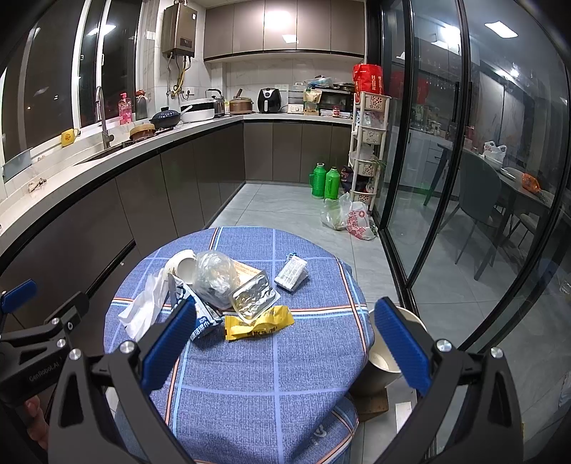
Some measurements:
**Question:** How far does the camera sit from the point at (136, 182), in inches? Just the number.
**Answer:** 32.3

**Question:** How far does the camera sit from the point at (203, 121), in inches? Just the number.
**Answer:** 57.8

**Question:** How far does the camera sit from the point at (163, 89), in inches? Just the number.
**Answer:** 54.7

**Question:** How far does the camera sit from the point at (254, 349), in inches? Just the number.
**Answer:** 13.0

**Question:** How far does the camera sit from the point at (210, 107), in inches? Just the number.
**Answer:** 63.6

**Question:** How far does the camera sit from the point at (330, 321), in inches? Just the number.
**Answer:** 15.0

